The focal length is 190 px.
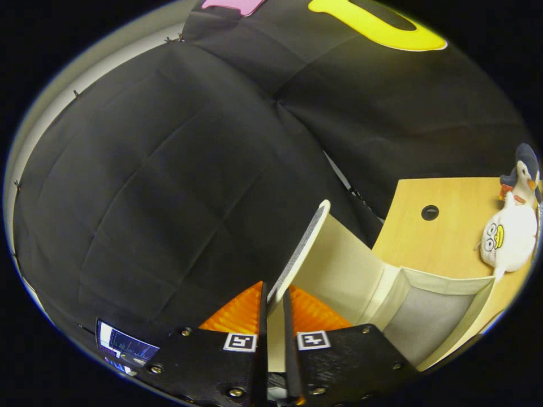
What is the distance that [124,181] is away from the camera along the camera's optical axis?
48.9 cm

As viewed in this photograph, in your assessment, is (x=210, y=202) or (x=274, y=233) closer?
(x=210, y=202)

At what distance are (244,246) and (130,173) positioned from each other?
1.738ft

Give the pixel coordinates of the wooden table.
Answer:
[438, 237]

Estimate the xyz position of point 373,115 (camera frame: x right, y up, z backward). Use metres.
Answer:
(0.330, 0.337, -0.479)

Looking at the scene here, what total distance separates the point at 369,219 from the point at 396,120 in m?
0.72

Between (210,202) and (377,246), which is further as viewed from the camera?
(210,202)

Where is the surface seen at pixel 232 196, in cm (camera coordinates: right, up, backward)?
(-14.4, 2.8, -66.7)

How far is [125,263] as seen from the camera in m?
0.49

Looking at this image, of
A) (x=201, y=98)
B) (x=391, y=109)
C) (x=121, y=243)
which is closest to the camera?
(x=391, y=109)

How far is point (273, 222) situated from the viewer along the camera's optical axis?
73.3cm

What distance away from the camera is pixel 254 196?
70.0cm

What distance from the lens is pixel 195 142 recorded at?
60.2cm

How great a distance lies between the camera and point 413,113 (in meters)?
0.35

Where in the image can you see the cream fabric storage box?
[449, 285]

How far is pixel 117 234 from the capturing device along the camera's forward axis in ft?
1.57

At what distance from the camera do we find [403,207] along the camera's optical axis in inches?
19.28

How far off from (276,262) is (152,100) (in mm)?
924

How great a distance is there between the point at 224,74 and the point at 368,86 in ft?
1.90
